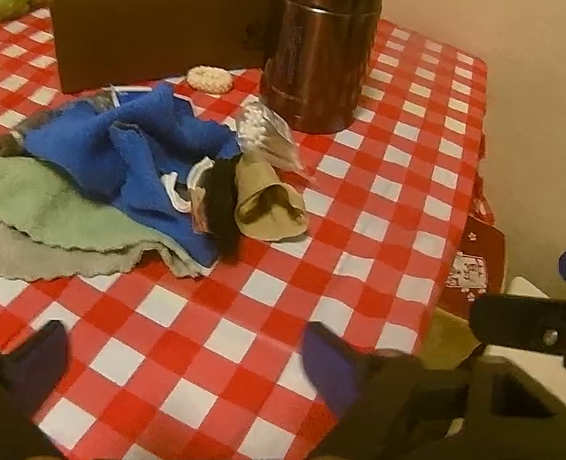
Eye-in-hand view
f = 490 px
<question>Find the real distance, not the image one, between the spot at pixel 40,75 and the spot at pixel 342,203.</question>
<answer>Roughly 385 millimetres in a straight line.</answer>
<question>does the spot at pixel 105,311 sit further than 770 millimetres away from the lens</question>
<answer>No</answer>
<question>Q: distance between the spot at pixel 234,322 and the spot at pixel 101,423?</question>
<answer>Around 116 millimetres, point to point.</answer>
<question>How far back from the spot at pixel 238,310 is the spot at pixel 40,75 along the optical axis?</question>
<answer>Looks like 167 millimetres.</answer>
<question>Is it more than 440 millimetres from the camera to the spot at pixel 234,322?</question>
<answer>No</answer>
